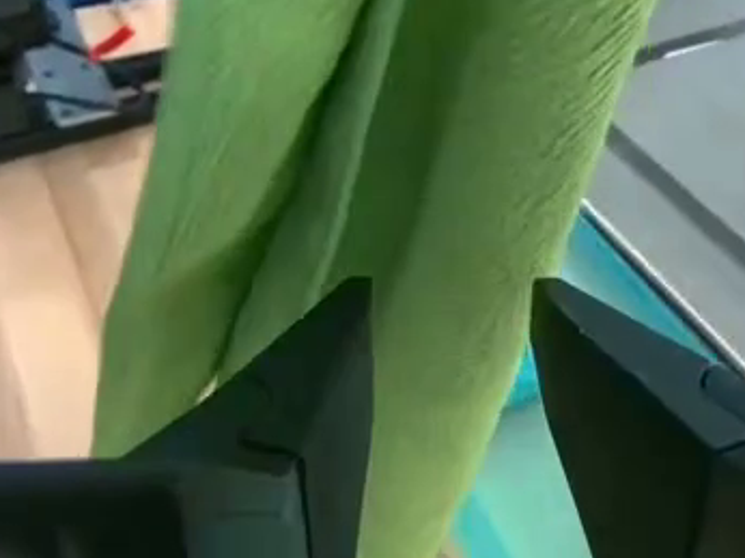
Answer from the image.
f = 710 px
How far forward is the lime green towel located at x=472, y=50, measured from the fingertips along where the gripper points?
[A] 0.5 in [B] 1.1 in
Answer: A
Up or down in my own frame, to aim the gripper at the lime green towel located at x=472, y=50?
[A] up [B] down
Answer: A
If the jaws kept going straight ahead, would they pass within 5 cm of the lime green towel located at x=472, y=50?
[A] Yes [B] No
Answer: A
